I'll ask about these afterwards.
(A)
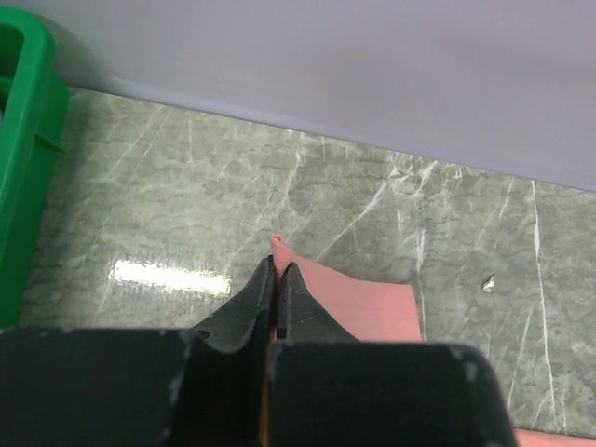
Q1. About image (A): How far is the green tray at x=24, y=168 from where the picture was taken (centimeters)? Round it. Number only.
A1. 20

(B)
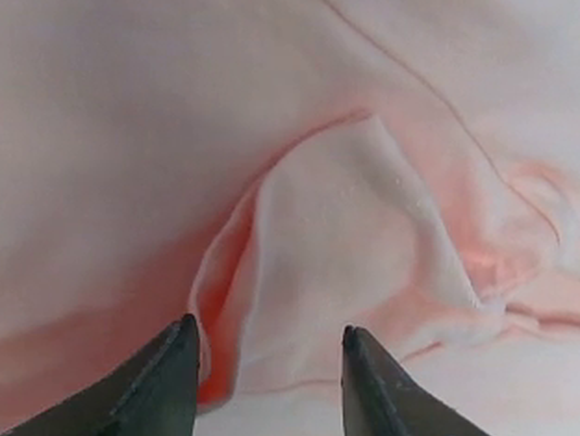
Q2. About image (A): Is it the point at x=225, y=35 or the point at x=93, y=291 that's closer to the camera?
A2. point at x=225, y=35

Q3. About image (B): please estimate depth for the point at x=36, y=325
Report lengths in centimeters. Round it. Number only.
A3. 17

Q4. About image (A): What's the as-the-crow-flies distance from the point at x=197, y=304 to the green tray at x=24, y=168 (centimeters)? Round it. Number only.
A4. 13

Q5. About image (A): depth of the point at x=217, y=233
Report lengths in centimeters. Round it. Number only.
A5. 26

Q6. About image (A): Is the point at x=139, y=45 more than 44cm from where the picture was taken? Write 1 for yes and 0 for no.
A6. 0

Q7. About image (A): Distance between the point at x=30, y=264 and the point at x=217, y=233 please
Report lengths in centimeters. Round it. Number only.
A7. 12

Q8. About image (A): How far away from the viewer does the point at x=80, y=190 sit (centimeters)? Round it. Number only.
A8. 25

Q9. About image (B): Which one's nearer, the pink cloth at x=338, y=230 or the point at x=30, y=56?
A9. point at x=30, y=56

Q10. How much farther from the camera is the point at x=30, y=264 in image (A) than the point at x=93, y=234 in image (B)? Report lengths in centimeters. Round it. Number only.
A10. 7

